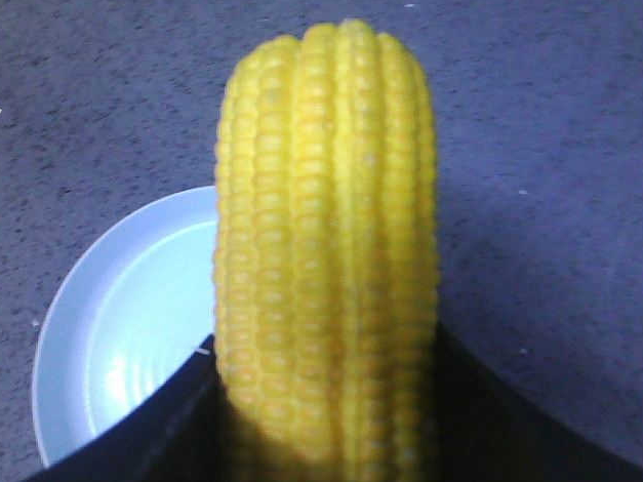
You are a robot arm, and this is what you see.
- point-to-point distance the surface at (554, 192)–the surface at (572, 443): 231 millimetres
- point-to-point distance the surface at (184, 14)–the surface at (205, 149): 97 millimetres
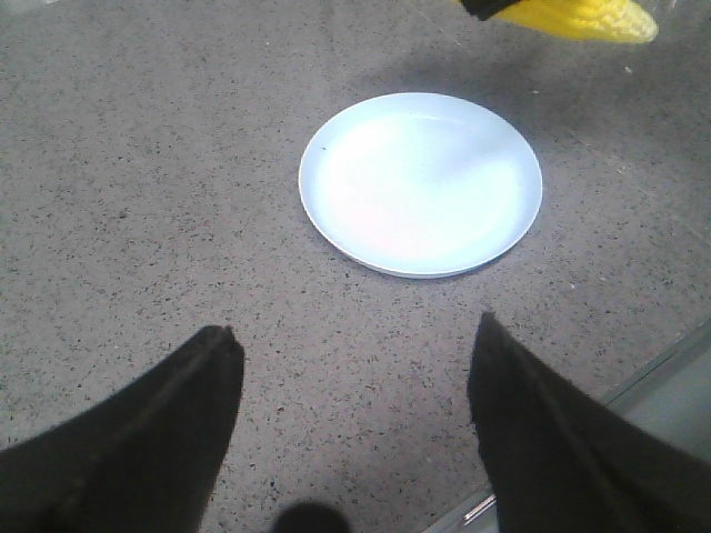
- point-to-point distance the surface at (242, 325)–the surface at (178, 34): 349 millimetres
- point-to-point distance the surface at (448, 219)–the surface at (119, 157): 277 millimetres
